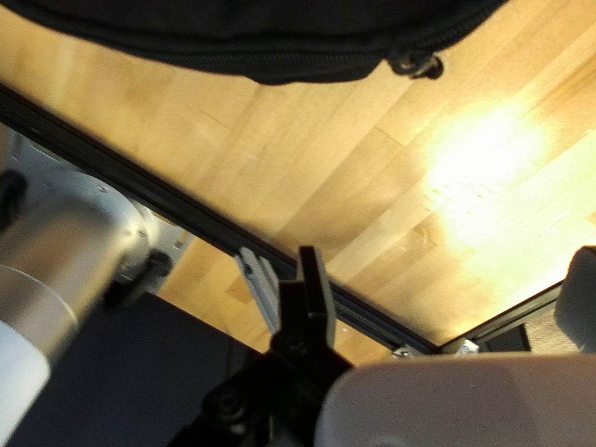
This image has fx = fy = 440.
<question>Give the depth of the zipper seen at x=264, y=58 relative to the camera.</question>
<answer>17 cm</answer>
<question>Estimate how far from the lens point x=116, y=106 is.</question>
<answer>34 cm</answer>
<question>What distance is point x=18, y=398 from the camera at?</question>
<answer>26 cm</answer>
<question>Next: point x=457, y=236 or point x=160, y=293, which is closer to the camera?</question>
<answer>point x=457, y=236</answer>
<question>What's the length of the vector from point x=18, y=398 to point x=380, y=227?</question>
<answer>30 cm</answer>
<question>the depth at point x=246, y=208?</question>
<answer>39 cm</answer>
